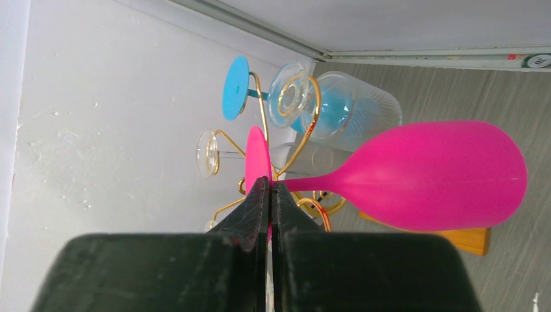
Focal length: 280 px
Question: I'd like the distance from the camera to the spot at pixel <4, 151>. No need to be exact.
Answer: 48 cm.

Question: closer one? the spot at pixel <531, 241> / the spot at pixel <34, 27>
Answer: The spot at pixel <531, 241>.

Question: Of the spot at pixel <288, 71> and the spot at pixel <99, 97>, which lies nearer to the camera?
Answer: The spot at pixel <288, 71>.

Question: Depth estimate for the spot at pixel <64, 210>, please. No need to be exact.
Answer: 56 cm.

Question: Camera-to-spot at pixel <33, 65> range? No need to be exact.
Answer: 47 cm.

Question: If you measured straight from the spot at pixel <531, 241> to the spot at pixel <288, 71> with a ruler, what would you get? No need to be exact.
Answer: 38 cm.

